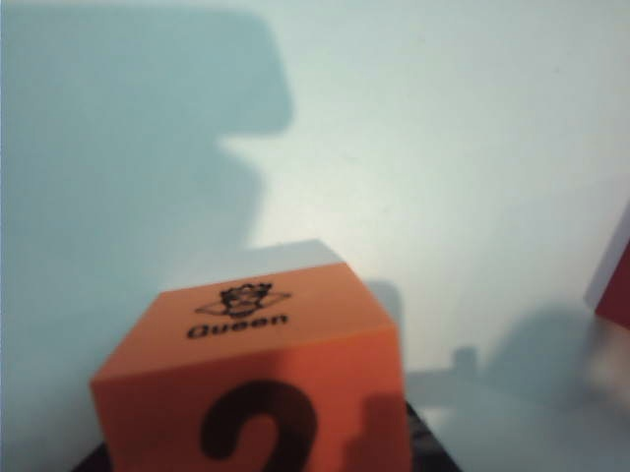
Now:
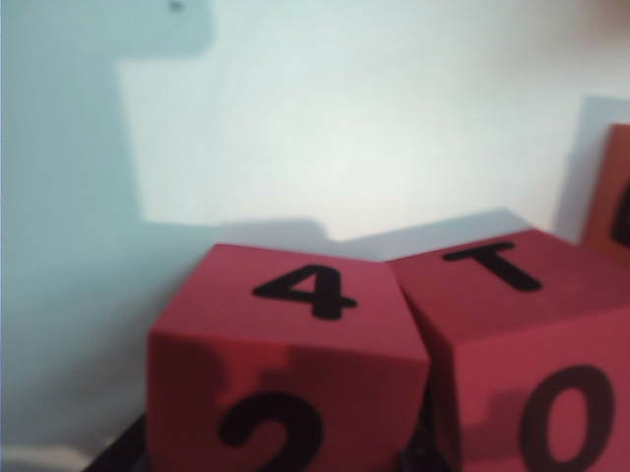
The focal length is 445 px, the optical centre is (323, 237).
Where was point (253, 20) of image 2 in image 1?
out of view
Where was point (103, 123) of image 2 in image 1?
out of view
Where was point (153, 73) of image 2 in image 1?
out of view
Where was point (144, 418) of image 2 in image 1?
on the gripper
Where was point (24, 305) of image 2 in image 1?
out of view
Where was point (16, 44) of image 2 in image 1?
out of view
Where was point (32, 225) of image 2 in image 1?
out of view
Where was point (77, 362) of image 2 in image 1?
out of view
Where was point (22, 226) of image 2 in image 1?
out of view
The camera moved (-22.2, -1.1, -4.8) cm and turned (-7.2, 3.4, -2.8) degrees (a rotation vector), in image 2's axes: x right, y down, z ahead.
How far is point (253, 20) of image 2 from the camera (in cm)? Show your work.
Same point in image 1: out of view, so can't triangulate
Estimated depth ≈ 11.0 cm
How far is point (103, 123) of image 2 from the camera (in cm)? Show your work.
Same point in image 1: out of view, so can't triangulate
Estimated depth ≈ 11.1 cm
